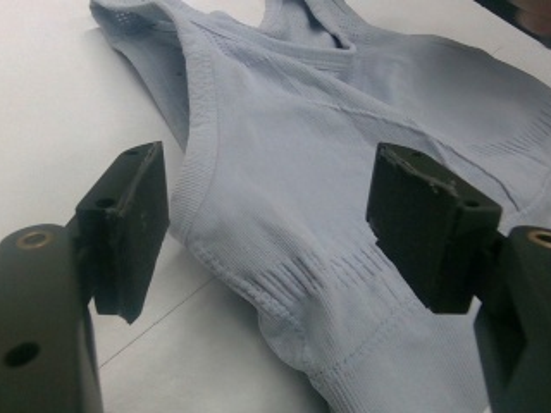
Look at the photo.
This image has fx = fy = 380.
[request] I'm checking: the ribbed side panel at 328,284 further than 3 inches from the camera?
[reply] yep
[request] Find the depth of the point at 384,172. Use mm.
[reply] 107 millimetres
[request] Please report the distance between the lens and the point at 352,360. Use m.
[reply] 0.162 metres
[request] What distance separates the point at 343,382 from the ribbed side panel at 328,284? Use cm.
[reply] 4.0 centimetres
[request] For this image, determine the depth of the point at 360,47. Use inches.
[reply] 12.5 inches
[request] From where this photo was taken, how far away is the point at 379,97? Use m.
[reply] 0.289 metres
